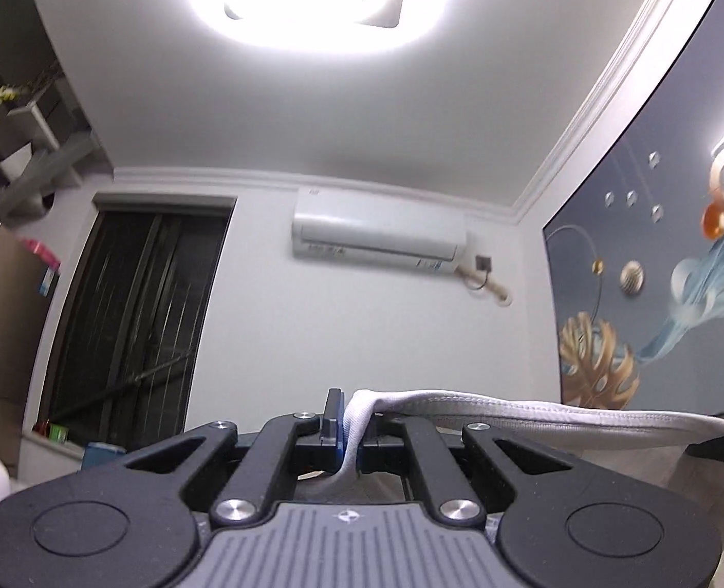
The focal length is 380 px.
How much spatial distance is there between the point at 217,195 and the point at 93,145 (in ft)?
2.761

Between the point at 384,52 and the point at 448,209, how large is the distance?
0.852 meters

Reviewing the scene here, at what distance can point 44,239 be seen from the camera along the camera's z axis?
178.2 cm

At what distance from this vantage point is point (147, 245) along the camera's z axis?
1.924m

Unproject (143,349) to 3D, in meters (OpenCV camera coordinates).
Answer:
(-1.114, 0.277, 1.717)

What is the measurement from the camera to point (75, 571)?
0.032 meters

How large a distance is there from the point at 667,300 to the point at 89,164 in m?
2.968

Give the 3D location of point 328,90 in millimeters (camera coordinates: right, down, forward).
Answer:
(-135, -854, 1442)

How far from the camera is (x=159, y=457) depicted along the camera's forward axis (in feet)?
0.240

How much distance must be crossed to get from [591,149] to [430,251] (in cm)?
90.4

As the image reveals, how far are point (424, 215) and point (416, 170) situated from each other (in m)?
0.271

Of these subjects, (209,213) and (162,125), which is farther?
(209,213)

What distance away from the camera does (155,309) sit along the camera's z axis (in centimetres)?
181.2

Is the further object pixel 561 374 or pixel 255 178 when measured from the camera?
pixel 255 178

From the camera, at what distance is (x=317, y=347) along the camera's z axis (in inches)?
66.91

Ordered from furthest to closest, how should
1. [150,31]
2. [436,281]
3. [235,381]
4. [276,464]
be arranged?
1. [436,281]
2. [235,381]
3. [150,31]
4. [276,464]

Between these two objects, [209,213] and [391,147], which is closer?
[391,147]

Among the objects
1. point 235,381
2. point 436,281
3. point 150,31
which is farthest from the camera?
point 436,281

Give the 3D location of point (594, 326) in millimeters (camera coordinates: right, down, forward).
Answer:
(877, 115, 1251)

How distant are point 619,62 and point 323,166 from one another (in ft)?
4.968

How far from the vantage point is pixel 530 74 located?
1.234 metres

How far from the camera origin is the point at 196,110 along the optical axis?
152.7 cm

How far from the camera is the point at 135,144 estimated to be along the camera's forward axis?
5.652ft
